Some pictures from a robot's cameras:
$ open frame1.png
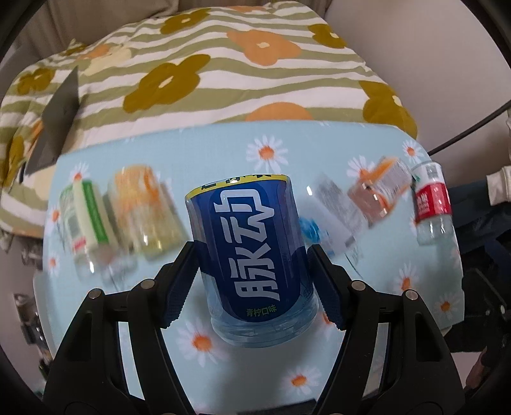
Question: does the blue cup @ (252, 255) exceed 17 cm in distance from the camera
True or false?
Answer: False

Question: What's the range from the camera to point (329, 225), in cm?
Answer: Point (329, 225) is at a depth of 16.9 cm.

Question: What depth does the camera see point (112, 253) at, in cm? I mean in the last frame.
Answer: From the look of it, point (112, 253) is 16.4 cm from the camera.

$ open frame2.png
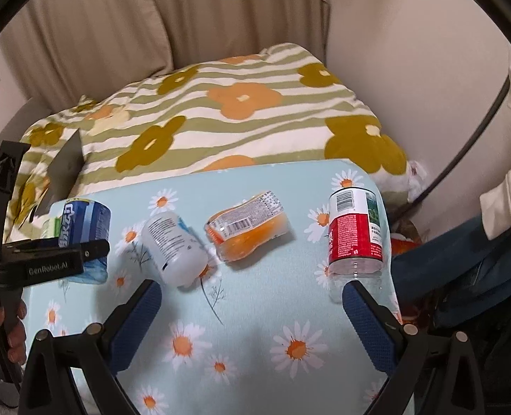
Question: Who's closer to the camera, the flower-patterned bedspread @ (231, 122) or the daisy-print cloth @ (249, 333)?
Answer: Checking the flower-patterned bedspread @ (231, 122) against the daisy-print cloth @ (249, 333), the one with less depth is the daisy-print cloth.

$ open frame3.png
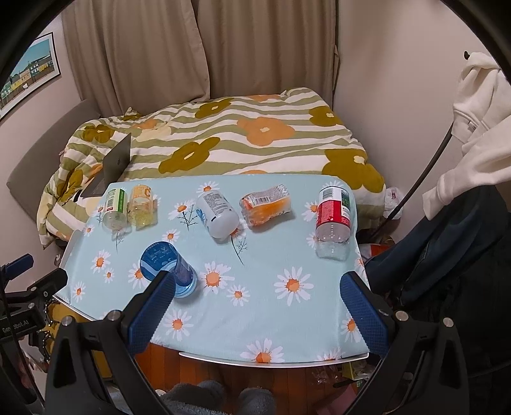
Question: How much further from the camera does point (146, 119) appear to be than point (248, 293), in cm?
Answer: The extra depth of point (146, 119) over point (248, 293) is 90.5 cm.

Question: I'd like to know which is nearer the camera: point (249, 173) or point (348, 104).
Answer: In the depth comparison of point (249, 173) and point (348, 104), the closer one is point (249, 173).

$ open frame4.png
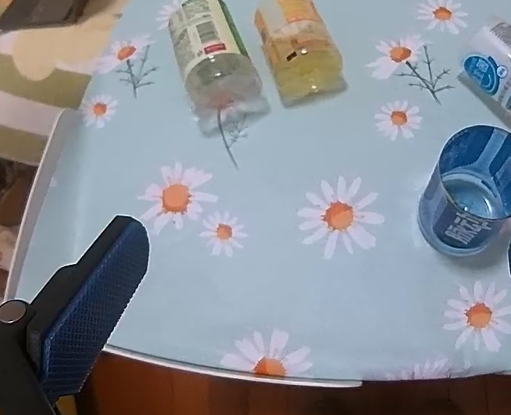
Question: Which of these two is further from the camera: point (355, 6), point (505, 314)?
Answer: Of point (355, 6) and point (505, 314), the more remote from the camera is point (355, 6).

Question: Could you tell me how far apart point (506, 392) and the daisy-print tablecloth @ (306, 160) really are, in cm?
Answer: Between point (506, 392) and the daisy-print tablecloth @ (306, 160), the distance is 91.7 cm.

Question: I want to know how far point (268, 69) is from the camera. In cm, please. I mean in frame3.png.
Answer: The estimated depth of point (268, 69) from the camera is 122.0 cm.

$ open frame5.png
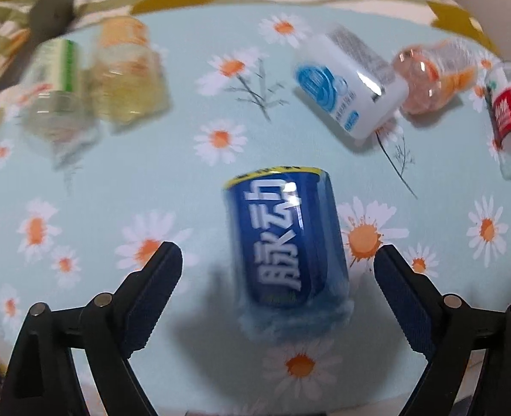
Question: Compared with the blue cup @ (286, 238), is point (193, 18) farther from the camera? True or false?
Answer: True

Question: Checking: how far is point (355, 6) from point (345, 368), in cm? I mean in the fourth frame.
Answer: Point (355, 6) and point (345, 368) are 34.6 cm apart.

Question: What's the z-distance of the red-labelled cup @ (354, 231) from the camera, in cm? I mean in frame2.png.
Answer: Seen from the camera, the red-labelled cup @ (354, 231) lies at a depth of 21.2 cm.

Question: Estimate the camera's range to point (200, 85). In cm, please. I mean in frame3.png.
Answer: From the lens, point (200, 85) is about 121.0 cm away.

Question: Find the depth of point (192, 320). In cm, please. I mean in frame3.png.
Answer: Along the camera's viewing axis, point (192, 320) is 27.6 cm out.

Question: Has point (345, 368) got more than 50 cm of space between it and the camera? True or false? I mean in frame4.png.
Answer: False

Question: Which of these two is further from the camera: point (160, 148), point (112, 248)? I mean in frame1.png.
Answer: Comparing point (112, 248) and point (160, 148), the more distant object is point (160, 148).

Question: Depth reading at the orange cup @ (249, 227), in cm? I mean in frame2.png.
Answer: From the lens, the orange cup @ (249, 227) is about 23.0 cm away.

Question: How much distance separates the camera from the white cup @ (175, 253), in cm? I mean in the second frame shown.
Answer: The z-distance from the camera to the white cup @ (175, 253) is 21.5 cm.

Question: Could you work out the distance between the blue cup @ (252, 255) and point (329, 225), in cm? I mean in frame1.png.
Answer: distance from the blue cup @ (252, 255) to point (329, 225) is roughly 11.0 cm

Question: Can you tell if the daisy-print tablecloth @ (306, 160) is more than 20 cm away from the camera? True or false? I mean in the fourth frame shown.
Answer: True

